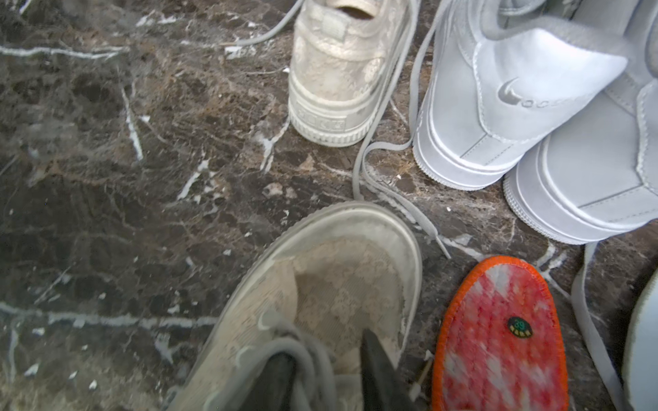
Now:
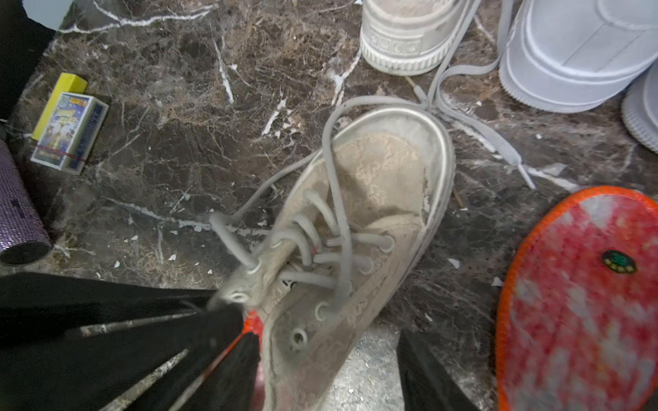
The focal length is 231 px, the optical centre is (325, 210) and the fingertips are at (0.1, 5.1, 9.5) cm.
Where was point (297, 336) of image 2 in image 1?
out of view
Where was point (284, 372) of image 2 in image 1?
out of view
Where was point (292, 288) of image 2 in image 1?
out of view
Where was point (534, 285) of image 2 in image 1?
[459, 359]
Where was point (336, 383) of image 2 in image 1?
out of view
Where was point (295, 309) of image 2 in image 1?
out of view
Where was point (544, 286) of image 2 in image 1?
[467, 360]
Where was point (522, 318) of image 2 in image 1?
[453, 397]
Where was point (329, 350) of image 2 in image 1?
out of view
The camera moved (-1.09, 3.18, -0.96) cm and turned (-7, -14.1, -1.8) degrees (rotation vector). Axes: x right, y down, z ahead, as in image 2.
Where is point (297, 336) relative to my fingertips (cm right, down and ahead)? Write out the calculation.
Same point in image 1: out of view, so can't triangulate
Depth ≈ 11.2 cm
Right of the camera ≈ -1.3 cm
Down from the camera ≈ 5.7 cm
From the fingertips = (right, down, depth) − fingertips = (-1.3, 5.7, 11.2) − (0.1, 5.1, 9.5) = (-1.4, 0.6, 1.7) cm
Between the fingers? maybe
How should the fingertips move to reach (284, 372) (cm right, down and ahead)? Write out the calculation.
Same point in image 1: out of view, so can't triangulate
Depth ≈ 11.0 cm
Right of the camera ≈ -2.0 cm
Down from the camera ≈ 7.2 cm
From the fingertips = (right, down, depth) − fingertips = (-2.0, 7.2, 11.0) − (0.1, 5.1, 9.5) = (-2.1, 2.1, 1.5) cm
Between the fingers? no
